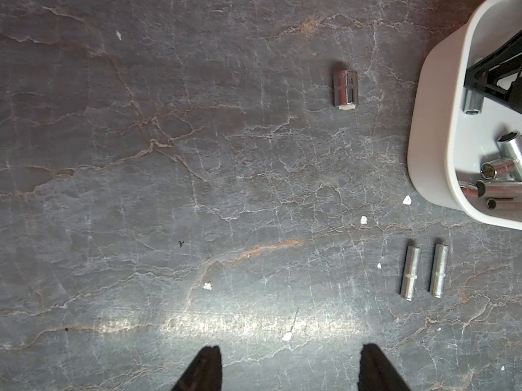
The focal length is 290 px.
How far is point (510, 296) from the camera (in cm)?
31.8
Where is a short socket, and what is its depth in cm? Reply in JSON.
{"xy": [514, 146], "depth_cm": 28.5}
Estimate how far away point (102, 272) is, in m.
0.21
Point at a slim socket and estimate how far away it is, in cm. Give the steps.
Pixel: (412, 254)
Edge pixels: (406, 300), (414, 246)
Size in pixels = √((414 − 406)² + (300 − 246)²) = 55 px
Actual size ≈ 4.7 cm
Depth = focal length × actual size ÷ size in pixels = 290 × 4.7 ÷ 55 = 24.8 cm
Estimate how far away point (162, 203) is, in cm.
21.8
